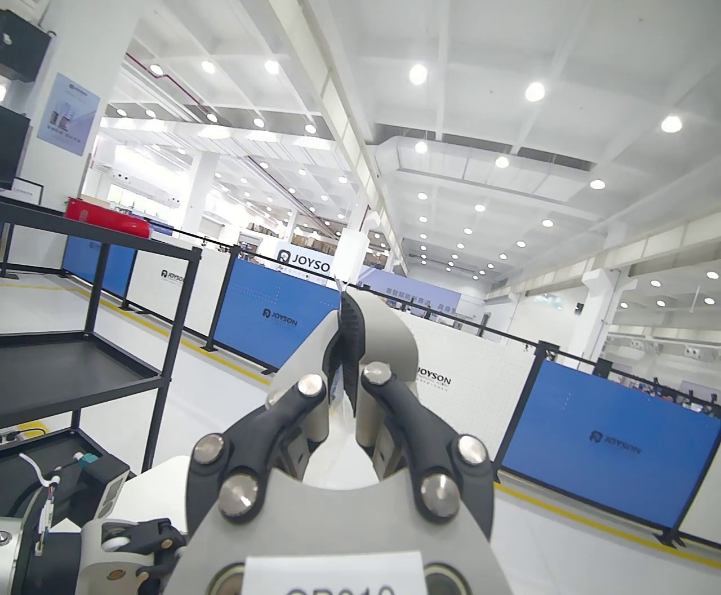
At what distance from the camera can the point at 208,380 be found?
232.6 centimetres

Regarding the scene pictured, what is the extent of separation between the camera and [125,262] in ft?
10.18

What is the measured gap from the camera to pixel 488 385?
2101mm

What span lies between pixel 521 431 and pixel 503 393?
30.8cm

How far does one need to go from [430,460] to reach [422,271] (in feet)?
22.29

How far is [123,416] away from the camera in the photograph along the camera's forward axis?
1572 mm

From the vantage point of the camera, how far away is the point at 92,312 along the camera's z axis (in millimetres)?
811

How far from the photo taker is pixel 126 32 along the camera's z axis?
8.893ft

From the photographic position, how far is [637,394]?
183.4 centimetres

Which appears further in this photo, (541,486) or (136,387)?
(541,486)

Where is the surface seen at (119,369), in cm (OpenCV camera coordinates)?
(-61.6, 20.2, 70.5)

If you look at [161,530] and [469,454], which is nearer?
[469,454]

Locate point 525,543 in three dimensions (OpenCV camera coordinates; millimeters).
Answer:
(1007, 1452, 1489)

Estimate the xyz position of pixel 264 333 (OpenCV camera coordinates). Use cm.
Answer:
(-86.7, 40.3, 268.5)

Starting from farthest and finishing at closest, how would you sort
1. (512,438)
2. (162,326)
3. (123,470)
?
(162,326) > (512,438) > (123,470)

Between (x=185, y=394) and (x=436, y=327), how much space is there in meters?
1.99

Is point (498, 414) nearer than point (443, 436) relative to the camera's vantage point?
No

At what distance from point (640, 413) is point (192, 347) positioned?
3949mm

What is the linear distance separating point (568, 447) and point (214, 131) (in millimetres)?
6665

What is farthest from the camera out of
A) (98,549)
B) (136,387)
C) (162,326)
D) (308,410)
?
(162,326)

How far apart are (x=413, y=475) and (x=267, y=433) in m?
0.04

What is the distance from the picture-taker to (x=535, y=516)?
174.9 centimetres

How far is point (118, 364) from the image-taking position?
731 mm
